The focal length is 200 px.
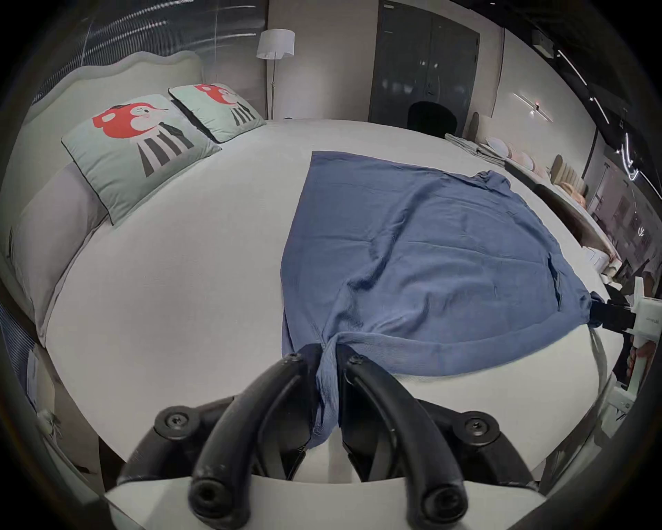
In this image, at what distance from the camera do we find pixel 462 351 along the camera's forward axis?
133mm

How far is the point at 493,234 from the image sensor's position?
0.255 metres

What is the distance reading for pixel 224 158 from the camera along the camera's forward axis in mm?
440

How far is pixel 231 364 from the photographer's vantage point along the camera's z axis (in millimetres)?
130

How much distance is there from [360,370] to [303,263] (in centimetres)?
13.6

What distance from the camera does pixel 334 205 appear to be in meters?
0.270

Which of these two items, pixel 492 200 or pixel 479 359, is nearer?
pixel 479 359

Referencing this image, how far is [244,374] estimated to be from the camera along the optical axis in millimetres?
127

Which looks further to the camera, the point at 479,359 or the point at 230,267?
the point at 230,267

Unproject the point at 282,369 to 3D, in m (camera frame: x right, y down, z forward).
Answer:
(-0.022, 0.046, 0.077)

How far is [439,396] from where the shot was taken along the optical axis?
0.117 metres

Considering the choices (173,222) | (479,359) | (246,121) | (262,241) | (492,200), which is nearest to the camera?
(479,359)

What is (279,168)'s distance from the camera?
0.366 meters

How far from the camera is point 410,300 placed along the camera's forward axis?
0.557 ft

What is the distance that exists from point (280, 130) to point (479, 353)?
940mm

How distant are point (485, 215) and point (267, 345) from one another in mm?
409

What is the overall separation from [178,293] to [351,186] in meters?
0.291

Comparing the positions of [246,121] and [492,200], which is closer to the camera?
[492,200]

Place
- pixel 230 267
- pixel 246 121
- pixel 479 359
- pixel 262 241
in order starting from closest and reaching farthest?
pixel 479 359, pixel 230 267, pixel 262 241, pixel 246 121

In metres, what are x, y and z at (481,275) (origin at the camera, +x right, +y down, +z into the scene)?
(0.182, 0.014, 0.192)

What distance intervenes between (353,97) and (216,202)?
2674mm

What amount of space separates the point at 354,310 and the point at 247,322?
9.3 cm

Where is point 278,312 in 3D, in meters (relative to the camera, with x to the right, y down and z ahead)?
(-0.046, 0.041, 0.162)
